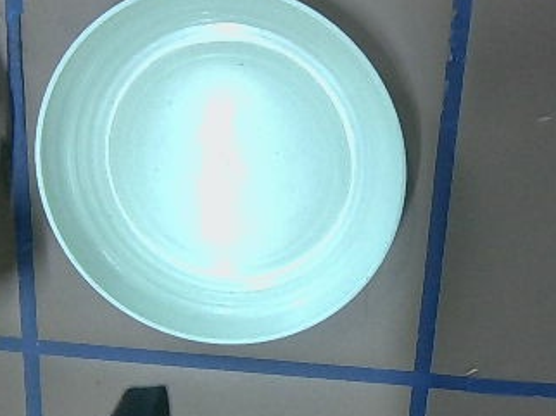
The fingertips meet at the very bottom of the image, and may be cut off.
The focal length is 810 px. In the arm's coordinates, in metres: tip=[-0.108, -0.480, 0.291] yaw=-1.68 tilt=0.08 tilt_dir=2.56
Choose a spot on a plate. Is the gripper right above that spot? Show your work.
Plate: at (220, 151)
Where the gripper would land: (406, 129)
Error right in the image ≈ -0.102 m
Error up in the image ≈ -0.010 m
Image right, in the arm's axes = (cos(yaw), sin(yaw)) = (cos(-1.68), sin(-1.68)) = (-0.109, -0.994)
Image up, in the arm's axes = (-sin(yaw), cos(yaw)) = (0.994, -0.109)
Move = error right × image right + error up × image up = -0.102 × (-0.109, -0.994) + (-0.010) × (0.994, -0.109) = (0.001, 0.102) m
Goal = tip + move = (-0.108, -0.480) + (0.001, 0.102) = (-0.107, -0.378) m
Distance to move = √(0.001² + 0.102²) = 0.102 m
Lined up (within 0.02 m)? 0.102 ≥ 0.02, so no
